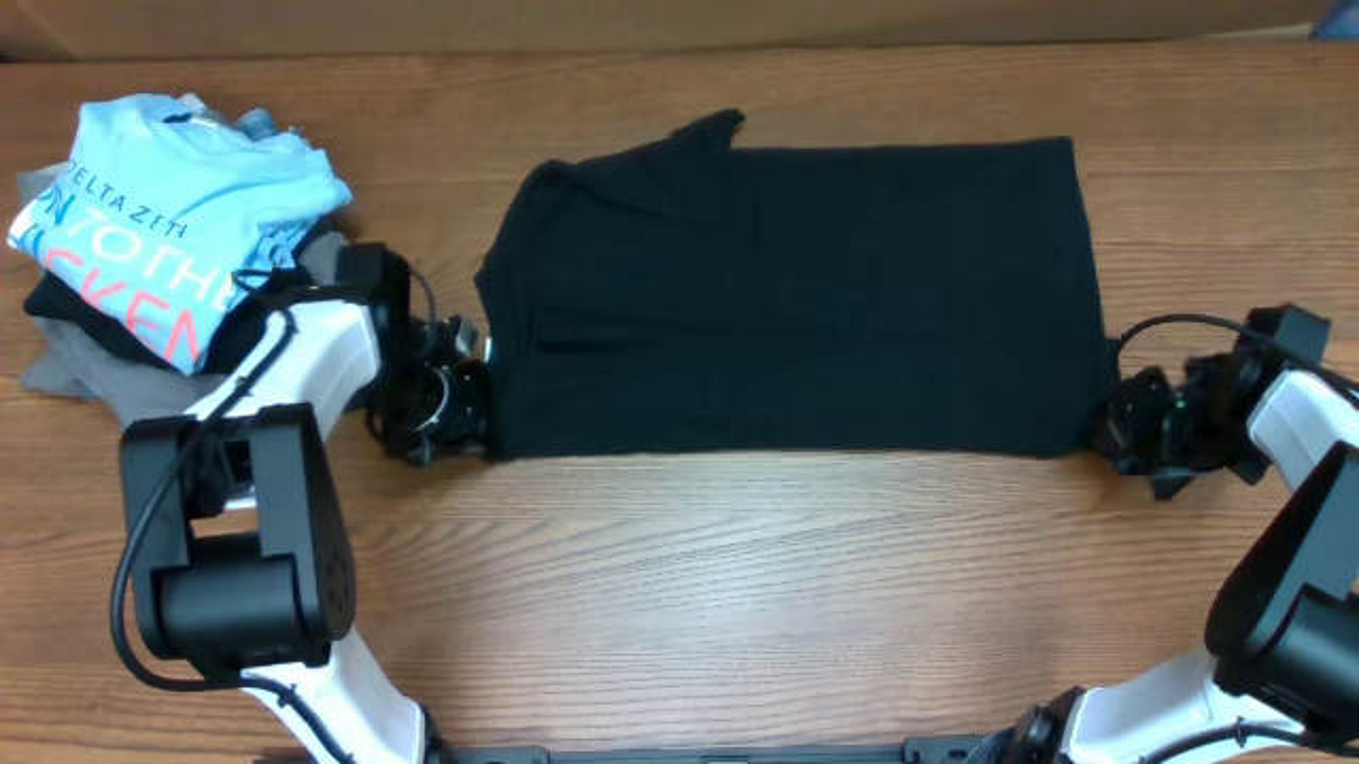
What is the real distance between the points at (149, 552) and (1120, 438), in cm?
72.5
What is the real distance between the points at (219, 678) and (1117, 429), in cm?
69.6
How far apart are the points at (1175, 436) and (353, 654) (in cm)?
63.9
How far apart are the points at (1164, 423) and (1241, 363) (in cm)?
11.7
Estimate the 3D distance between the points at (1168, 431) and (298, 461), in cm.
66.1
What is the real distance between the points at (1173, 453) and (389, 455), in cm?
65.2
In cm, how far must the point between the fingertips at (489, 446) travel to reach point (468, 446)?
8.1
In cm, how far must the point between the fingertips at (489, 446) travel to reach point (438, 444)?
9.7
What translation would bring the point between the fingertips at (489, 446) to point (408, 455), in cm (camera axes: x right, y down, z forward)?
-5.2, 0.1, -8.7
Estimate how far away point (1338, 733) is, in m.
0.485
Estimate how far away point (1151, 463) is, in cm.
81.8
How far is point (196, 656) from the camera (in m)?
0.489
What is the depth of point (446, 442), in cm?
84.2
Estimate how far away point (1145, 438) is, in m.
0.809
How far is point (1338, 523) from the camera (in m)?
0.467
